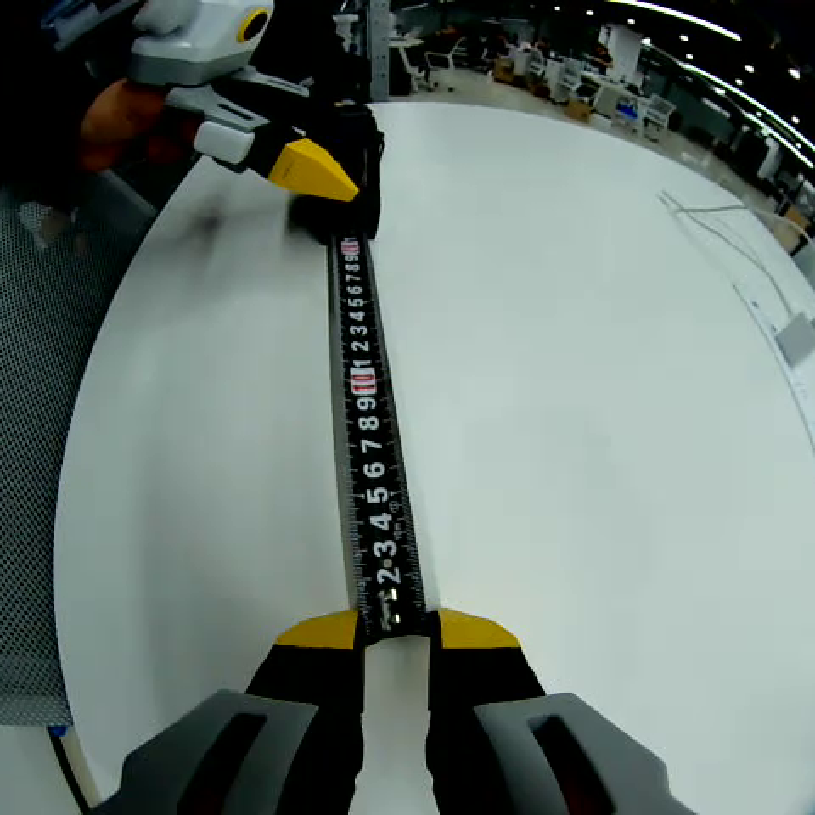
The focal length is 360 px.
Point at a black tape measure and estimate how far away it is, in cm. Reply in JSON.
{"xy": [377, 513], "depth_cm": 12.0}
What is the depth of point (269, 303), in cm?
17.6
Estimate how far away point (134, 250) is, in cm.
24.8
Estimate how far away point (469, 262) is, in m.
0.185
